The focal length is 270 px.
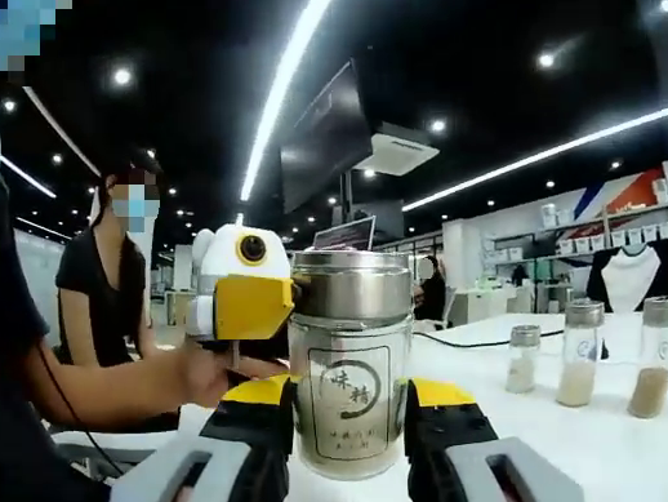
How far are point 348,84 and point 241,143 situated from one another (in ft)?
10.99

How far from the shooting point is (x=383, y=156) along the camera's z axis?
3305 mm

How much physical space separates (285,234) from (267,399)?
613.3cm

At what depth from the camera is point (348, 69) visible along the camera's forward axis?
2.312 feet

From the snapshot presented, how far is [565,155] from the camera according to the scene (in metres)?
3.17

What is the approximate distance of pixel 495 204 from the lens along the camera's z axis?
499.0 cm

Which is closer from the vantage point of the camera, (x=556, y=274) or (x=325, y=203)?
(x=556, y=274)

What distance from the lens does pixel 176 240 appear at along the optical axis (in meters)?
5.98

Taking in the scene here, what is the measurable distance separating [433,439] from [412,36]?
2686 mm

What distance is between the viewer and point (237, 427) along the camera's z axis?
0.07 metres

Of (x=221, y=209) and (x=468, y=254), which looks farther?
(x=221, y=209)

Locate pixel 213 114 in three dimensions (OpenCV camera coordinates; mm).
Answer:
(-1527, -1708, 2869)

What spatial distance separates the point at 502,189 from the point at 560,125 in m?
2.47

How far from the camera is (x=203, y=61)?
1.99m

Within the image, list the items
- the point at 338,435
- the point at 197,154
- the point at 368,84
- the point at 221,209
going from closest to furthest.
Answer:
the point at 338,435 → the point at 368,84 → the point at 197,154 → the point at 221,209

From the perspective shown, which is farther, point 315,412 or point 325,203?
point 325,203

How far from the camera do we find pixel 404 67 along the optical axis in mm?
2202

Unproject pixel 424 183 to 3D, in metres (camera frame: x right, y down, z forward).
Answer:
(1.720, -1.290, 4.892)

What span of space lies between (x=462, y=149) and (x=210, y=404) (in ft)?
14.07

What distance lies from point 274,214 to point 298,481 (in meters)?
6.29

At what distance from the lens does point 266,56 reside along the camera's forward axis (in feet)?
6.77

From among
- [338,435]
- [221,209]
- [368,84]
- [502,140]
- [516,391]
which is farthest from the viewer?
[221,209]

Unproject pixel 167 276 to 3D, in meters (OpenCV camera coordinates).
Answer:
(-4.065, 0.599, 5.715)
